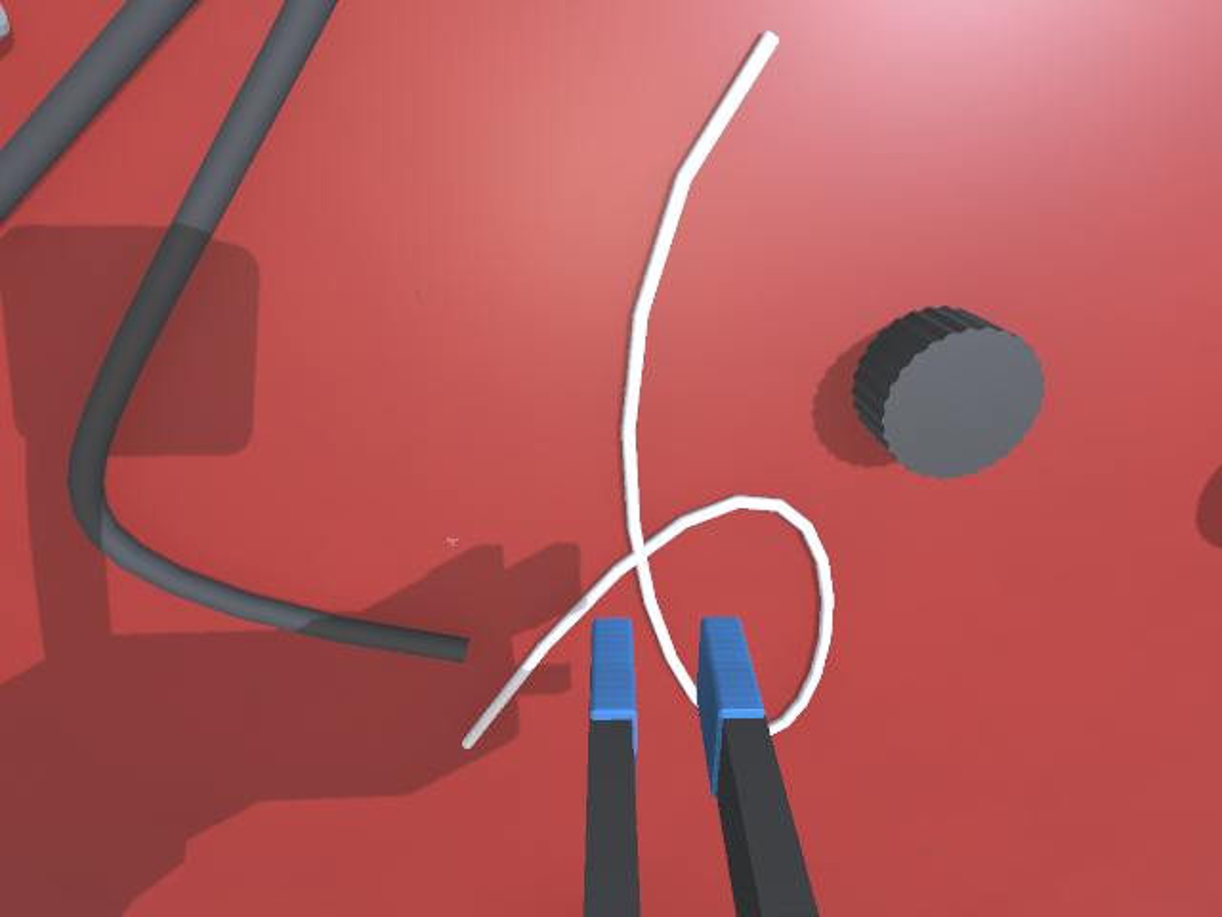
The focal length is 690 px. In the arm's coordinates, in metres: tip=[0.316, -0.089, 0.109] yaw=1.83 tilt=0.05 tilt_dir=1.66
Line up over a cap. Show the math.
Cap: at (948, 392)
Where the gripper would land: (639, 510)
Offset right in the image: about 0.064 m
Offset up in the image: about 0.037 m
Image right, in the arm's axes = (cos(yaw), sin(yaw)) = (cos(1.83), sin(1.83)) = (-0.256, 0.967)
Image up, in the arm's axes = (-sin(yaw), cos(yaw)) = (-0.967, -0.256)
Move = offset right * image right + offset up * image up = 0.064 * (-0.256, 0.967) + 0.037 * (-0.967, -0.256) = (-0.052, 0.052) m
New position = tip + move = (0.316, -0.089) + (-0.052, 0.052) = (0.264, -0.037) m
Length of the move = sqrt((-0.052)^2 + 0.052^2) = 0.074 m
Lined up to begin with (within 0.02 m)? 0.074 >= 0.02, so no
